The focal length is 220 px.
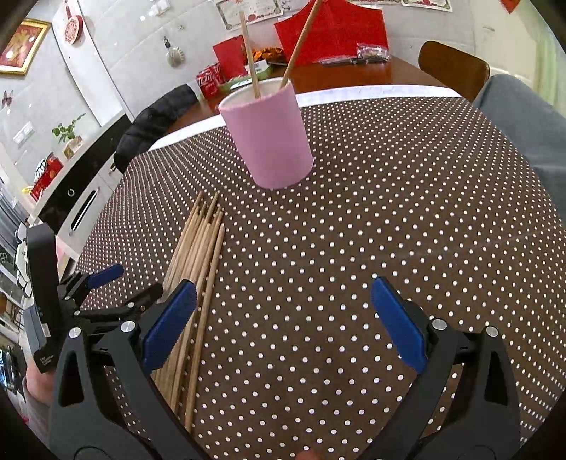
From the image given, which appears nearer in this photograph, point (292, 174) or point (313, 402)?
point (313, 402)

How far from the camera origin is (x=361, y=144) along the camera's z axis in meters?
0.261

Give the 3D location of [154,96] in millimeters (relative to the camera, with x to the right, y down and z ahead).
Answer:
(-774, -724, 982)

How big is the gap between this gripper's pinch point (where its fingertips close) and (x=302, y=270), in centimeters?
5.5

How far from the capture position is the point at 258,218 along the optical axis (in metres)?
0.230

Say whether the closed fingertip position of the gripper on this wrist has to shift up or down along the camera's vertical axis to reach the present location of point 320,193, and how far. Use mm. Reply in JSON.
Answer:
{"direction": "up", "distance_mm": 63}

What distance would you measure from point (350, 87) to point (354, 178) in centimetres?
29.3

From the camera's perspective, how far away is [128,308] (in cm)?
14.0

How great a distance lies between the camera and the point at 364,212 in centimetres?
19.8

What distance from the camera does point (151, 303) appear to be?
0.174 metres

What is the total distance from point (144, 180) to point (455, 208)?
0.524 meters

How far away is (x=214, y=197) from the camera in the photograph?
0.878ft

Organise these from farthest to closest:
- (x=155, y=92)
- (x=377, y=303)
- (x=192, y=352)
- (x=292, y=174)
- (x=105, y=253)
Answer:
(x=155, y=92)
(x=105, y=253)
(x=292, y=174)
(x=192, y=352)
(x=377, y=303)

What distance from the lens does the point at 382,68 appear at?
1.595ft

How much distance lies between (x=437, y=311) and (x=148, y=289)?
9.98 inches

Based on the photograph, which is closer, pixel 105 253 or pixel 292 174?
pixel 292 174

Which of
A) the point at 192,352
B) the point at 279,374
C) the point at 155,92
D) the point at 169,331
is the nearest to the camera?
the point at 169,331

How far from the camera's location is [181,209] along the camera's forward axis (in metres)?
0.284

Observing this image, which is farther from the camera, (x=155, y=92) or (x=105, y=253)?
(x=155, y=92)

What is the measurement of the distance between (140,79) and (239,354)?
143.4 centimetres

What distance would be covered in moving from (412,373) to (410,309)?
0.079m

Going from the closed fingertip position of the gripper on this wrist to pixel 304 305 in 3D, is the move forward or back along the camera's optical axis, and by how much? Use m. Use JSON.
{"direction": "forward", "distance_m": 0.031}

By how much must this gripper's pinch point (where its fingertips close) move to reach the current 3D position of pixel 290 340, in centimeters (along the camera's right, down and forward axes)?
(0.3, 5.4, 1.5)

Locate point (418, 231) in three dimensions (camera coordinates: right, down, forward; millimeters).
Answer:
(118, 12, 166)

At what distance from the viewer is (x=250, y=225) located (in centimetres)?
22.7

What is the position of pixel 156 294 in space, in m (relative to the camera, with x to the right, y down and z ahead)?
(-0.130, 0.078, 0.186)

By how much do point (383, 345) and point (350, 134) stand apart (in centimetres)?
26.4
